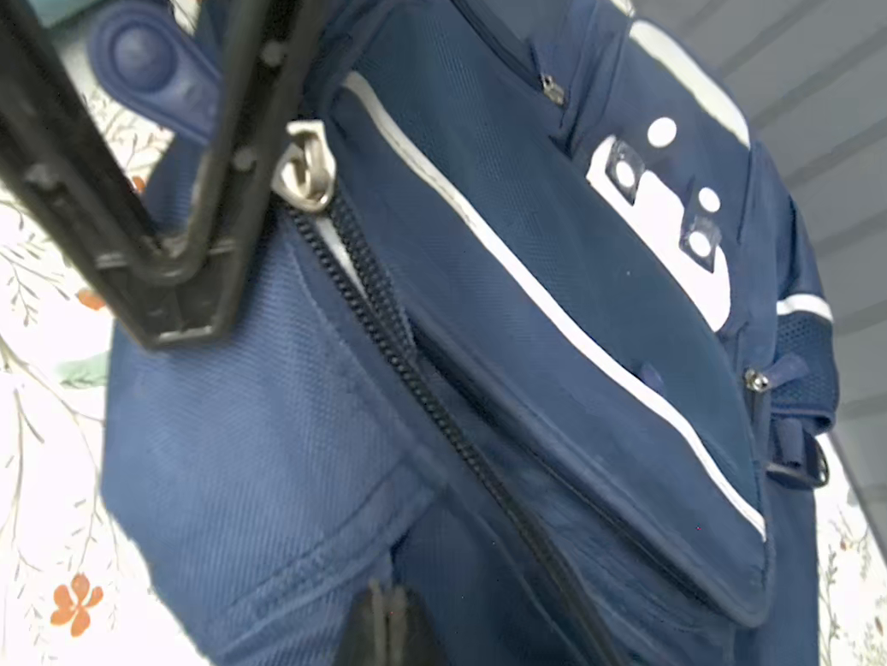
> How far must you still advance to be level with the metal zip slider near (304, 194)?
about 3.8 cm
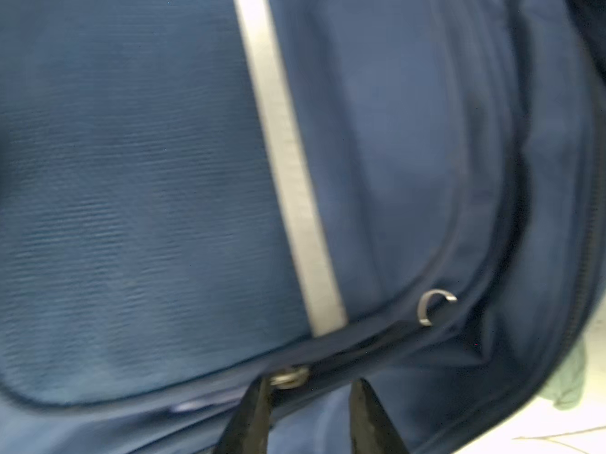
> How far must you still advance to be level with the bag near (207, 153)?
about 3.4 cm
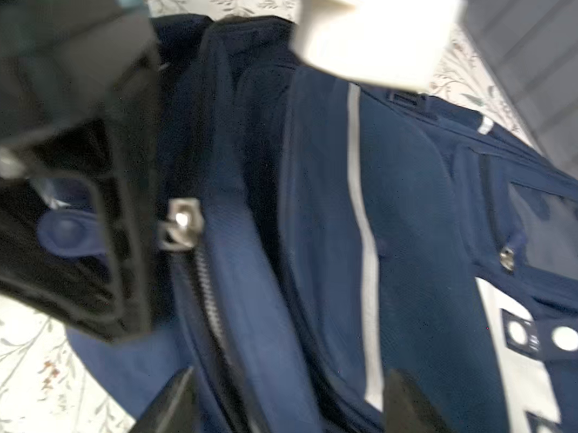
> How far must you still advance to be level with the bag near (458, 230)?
about 16.9 cm
